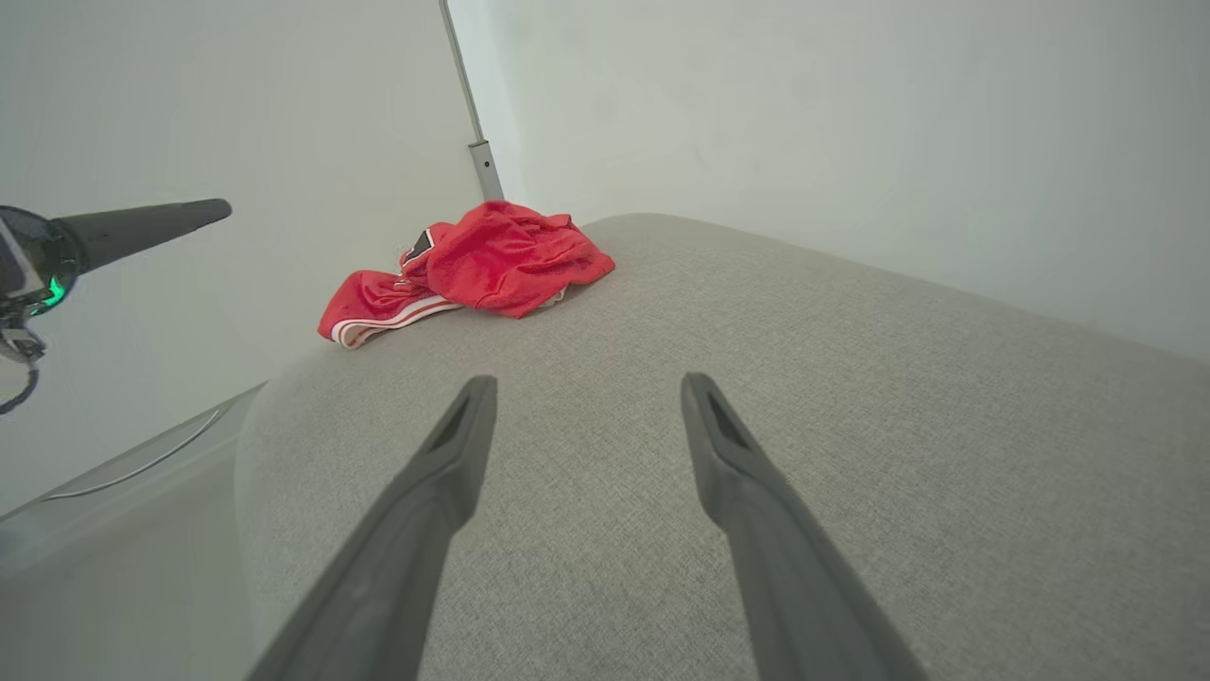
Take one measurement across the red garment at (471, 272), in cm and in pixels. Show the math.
Physical span ≈ 24.4 cm
Edges: (323, 335), (577, 228)
Span in pixels = √((577 - 323)² + (335 - 228)²) = 276 px
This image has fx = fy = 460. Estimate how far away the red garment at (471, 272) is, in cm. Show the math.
Depth = focal length × physical span / span in pixels = 460 × 24.4 / 276 = 40.7 cm
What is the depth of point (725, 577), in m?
0.179
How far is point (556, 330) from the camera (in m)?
0.348
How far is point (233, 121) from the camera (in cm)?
75.5
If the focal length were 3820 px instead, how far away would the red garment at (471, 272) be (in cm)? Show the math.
Depth = focal length × physical span / span in pixels = 3820 × 24.4 / 276 = 337.7 cm
